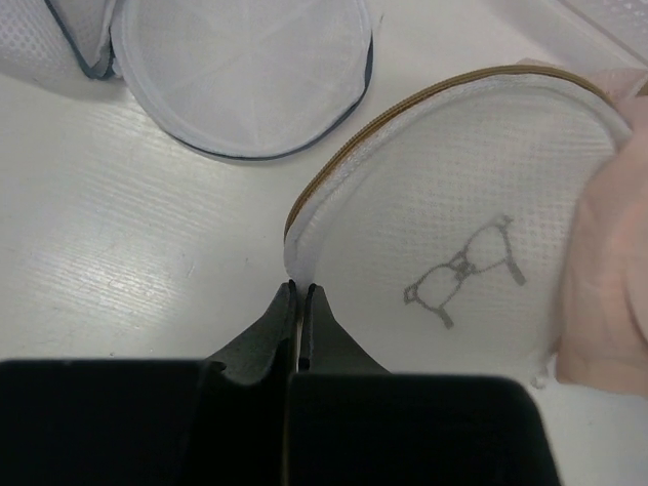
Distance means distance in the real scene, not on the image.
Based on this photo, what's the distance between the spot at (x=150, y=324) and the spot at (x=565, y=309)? 25.5 centimeters
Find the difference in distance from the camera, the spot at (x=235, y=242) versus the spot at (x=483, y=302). 10.6 centimeters
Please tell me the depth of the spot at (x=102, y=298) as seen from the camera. 27.1 centimeters
